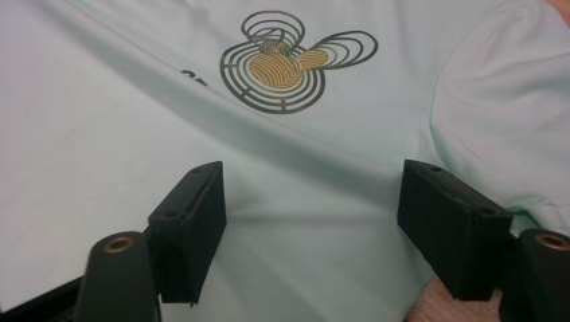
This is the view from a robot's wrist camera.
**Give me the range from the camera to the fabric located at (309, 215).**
9.4 centimetres.

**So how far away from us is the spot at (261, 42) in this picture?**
15.6 centimetres, roughly.

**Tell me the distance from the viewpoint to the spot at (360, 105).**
Somewhere near 12.7 centimetres.

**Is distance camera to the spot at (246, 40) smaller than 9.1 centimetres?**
no

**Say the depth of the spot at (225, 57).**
Roughly 15.2 centimetres from the viewpoint.

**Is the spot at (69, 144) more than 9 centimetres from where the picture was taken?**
yes

